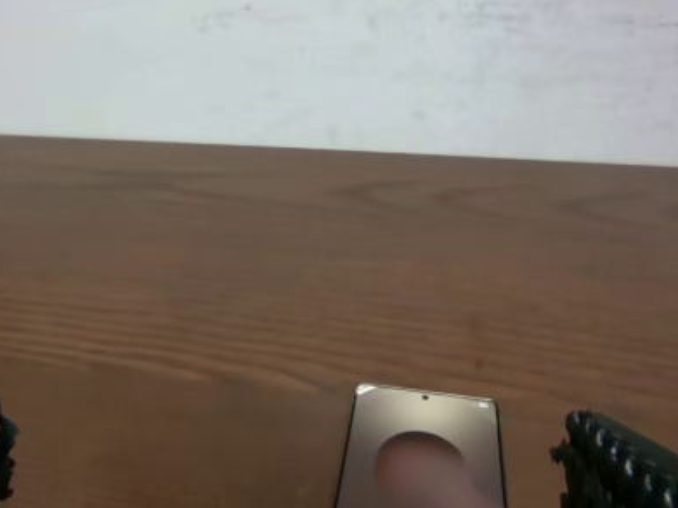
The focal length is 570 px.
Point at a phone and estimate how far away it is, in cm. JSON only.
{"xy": [420, 501], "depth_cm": 25.8}
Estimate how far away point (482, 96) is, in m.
0.571
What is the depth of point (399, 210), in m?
0.504
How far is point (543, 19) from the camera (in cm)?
52.5
